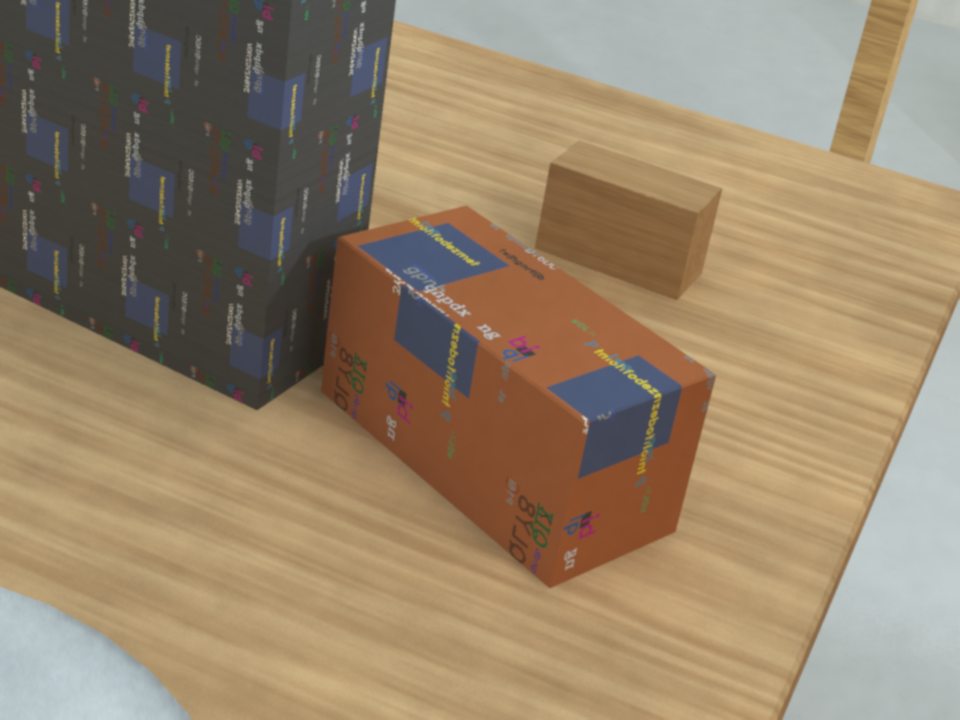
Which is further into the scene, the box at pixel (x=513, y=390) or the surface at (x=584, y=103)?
The surface at (x=584, y=103).
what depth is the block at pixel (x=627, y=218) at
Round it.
73 cm.
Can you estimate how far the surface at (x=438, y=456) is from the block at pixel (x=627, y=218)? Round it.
19 cm.
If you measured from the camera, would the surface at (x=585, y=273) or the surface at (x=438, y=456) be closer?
The surface at (x=438, y=456).
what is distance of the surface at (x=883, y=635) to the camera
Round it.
163 cm.
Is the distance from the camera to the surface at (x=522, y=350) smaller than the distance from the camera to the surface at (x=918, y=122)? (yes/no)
Yes.
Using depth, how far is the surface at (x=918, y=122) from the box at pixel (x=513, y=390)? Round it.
246 cm.
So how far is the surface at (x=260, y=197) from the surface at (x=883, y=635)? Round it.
121 cm.
